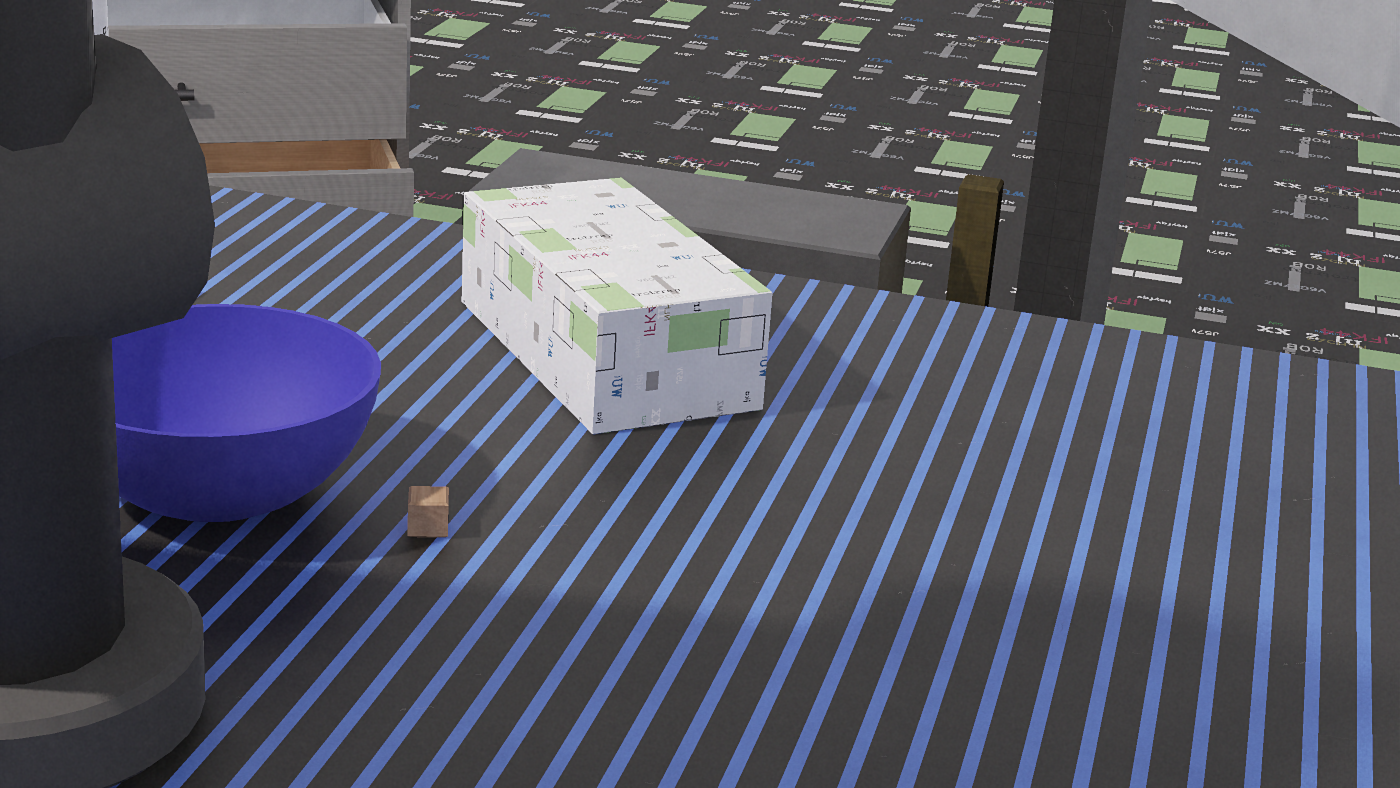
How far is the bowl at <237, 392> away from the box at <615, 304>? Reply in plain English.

Straight-line distance, the bowl at <237, 392> to the box at <615, 304>: 18.1 cm.

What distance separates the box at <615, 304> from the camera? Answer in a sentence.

The depth of the box at <615, 304> is 105.0 cm.

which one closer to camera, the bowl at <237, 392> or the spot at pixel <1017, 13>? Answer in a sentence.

Of the bowl at <237, 392> and the spot at pixel <1017, 13>, the camera is closer to the bowl at <237, 392>.

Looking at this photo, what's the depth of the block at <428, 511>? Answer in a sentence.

The photo places the block at <428, 511> at a depth of 95.4 cm.

